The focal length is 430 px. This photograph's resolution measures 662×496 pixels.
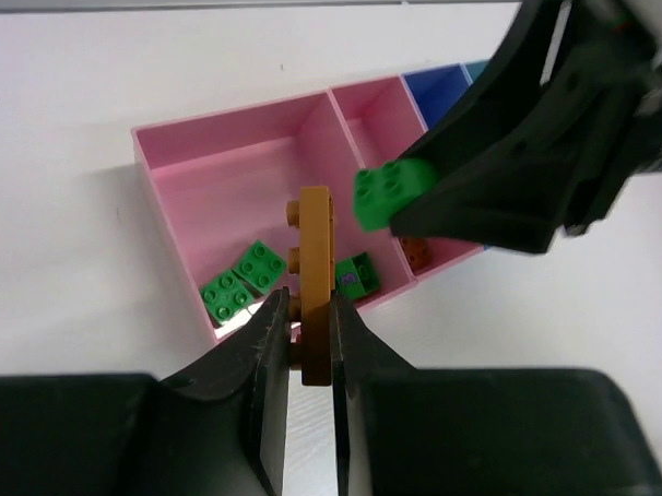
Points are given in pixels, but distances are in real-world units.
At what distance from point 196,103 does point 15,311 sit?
20.8 centimetres

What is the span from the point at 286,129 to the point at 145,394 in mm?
350

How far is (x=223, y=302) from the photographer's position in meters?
0.311

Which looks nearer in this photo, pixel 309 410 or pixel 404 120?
pixel 309 410

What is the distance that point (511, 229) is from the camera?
21.4 centimetres

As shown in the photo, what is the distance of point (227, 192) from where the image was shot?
0.351m

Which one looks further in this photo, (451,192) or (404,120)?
(404,120)

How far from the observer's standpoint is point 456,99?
16.27 inches

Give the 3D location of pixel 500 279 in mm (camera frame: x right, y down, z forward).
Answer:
(177, 32, 444)

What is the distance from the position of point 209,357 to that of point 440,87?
400 mm

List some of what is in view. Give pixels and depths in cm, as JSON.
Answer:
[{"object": "wide pink tray", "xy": [227, 191], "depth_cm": 35.1}, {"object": "orange-brown brick", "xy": [312, 241], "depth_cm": 13.5}]

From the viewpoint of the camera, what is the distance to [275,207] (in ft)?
1.193

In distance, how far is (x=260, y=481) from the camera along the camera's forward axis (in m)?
0.078

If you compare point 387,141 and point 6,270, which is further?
point 387,141

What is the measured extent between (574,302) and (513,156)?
366 millimetres

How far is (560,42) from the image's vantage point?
0.622 feet

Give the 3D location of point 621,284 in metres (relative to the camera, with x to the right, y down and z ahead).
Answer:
(0.352, 0.044, 0.515)

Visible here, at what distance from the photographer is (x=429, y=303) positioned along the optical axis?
404 mm
